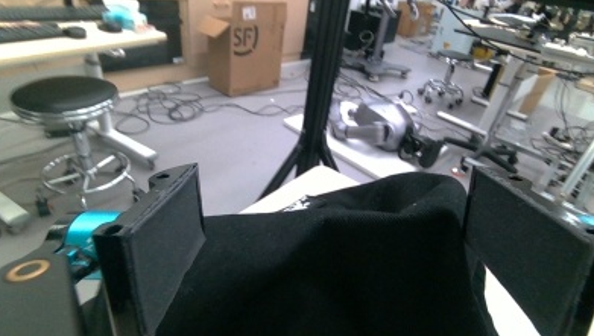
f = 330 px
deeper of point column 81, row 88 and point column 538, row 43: point column 538, row 43
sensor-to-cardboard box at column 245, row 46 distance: 232 cm
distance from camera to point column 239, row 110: 228 cm
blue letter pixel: no blue letter visible
